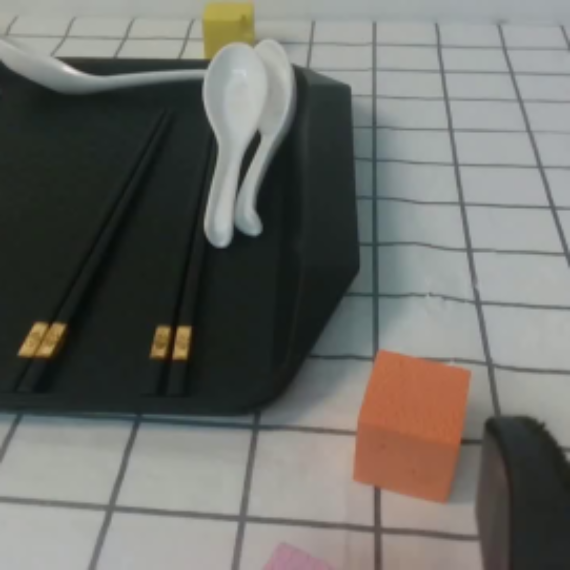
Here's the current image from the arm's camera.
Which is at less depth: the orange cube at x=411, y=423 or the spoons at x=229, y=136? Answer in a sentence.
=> That would be the orange cube.
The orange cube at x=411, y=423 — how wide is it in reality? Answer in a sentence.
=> I'd put it at 1.4 in.
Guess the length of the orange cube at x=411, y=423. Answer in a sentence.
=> My estimate is 1.9 in.
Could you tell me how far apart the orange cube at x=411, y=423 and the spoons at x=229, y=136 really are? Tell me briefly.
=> Somewhere around 9.3 in.
